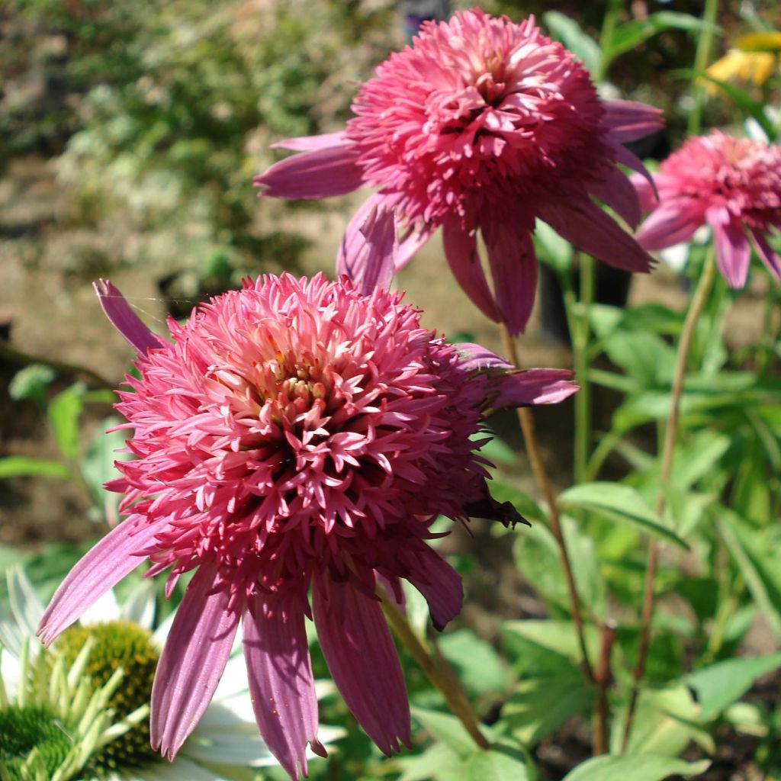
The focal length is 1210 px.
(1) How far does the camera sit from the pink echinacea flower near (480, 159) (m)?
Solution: 0.236
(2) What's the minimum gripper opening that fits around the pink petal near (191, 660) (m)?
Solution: 0.011
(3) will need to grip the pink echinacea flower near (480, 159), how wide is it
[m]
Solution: 0.074
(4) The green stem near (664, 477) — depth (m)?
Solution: 0.319
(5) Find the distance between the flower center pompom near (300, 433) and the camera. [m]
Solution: 0.207
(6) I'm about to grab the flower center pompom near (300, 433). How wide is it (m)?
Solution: 0.062
